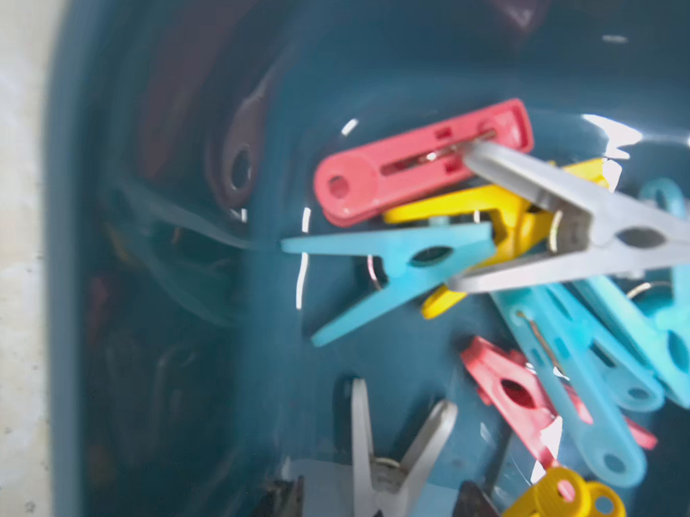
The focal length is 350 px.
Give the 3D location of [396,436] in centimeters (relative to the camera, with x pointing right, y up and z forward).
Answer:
(1.7, -5.2, 10.6)

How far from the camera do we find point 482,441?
0.338 feet

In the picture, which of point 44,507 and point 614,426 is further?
point 44,507

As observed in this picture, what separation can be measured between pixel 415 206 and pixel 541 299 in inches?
1.51

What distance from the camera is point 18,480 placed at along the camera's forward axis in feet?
0.412

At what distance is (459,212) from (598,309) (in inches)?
1.67

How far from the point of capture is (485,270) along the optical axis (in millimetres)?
84

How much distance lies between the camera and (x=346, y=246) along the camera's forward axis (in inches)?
3.73

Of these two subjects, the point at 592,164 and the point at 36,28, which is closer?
the point at 592,164

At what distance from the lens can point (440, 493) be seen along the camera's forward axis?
10.6cm

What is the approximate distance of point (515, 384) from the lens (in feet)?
0.313

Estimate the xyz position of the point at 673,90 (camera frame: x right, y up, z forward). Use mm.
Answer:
(81, 39, 86)

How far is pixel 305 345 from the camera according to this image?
0.351 feet

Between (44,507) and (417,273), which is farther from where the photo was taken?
(44,507)

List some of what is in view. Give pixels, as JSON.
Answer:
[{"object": "box", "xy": [151, 121]}]

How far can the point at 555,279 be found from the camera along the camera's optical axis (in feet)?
0.261

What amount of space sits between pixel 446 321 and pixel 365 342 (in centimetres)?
2.4

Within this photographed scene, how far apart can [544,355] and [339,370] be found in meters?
0.057
